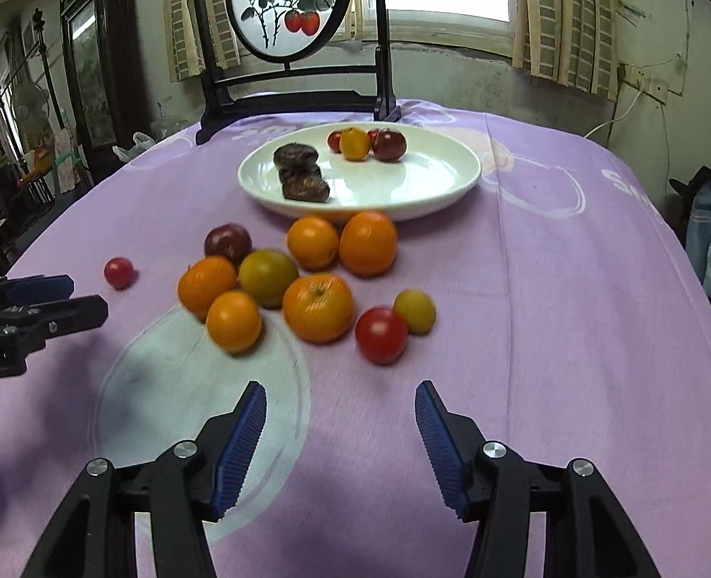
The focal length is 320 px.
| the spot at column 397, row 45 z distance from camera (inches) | 33.1 |
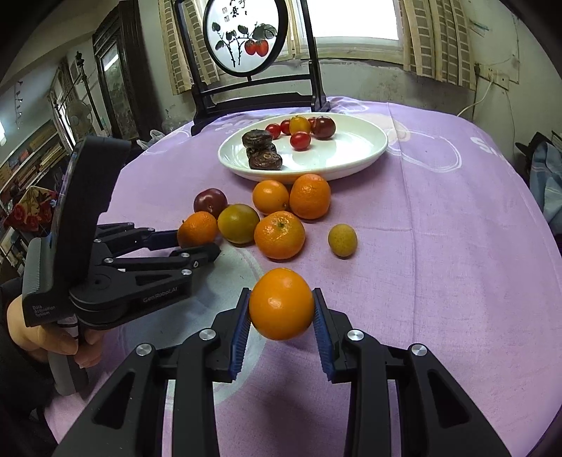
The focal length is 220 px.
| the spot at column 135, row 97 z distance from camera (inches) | 39.7 |
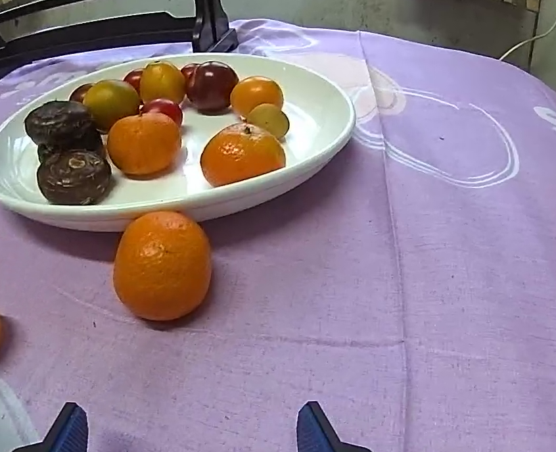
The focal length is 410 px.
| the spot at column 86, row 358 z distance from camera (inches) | 5.7 |
